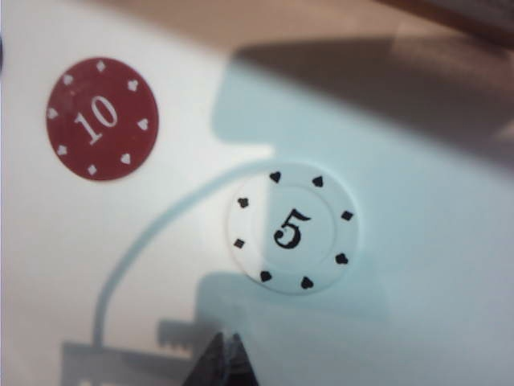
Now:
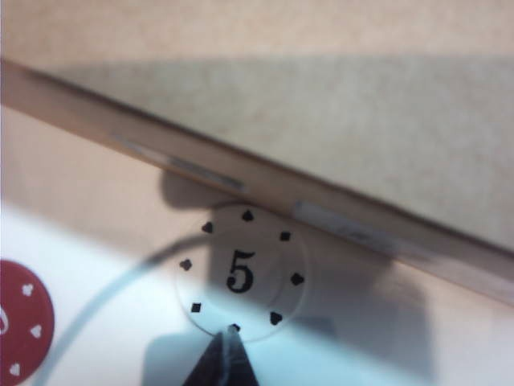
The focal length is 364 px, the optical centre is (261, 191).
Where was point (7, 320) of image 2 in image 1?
[116, 114]
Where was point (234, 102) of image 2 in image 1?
out of view
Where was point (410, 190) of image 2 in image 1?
out of view
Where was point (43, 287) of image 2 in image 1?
[147, 85]
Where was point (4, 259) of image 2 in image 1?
[109, 56]
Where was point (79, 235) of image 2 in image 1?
[179, 31]
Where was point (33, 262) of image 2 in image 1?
[136, 60]
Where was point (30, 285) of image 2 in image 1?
[135, 81]
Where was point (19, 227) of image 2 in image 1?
[121, 25]
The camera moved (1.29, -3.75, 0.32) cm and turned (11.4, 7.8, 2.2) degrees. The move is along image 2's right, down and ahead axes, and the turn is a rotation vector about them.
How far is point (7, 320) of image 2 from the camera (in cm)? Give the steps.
Match in image 1: (116, 114)
Lens distortion: small
With the camera's turn undone = (116, 114) rotated by (-11.4, -7.8, -2.2) degrees = (57, 192)
Parallax in y = 192 - 320 = -128 px
Pixels from centre = 192 - 191 = 1 px
Depth = (focal length * move down - pixels from centre * move ahead) / parallax = (364 * (-3.75) - 1 * 0.32) / (-128) = (-1365 - 0.32) / (-128) = -1365.32 / (-128) = 10.7 cm
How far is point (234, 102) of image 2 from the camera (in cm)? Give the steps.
Match in image 1: out of view, so can't triangulate
Depth by eye ≈ 4.3 cm
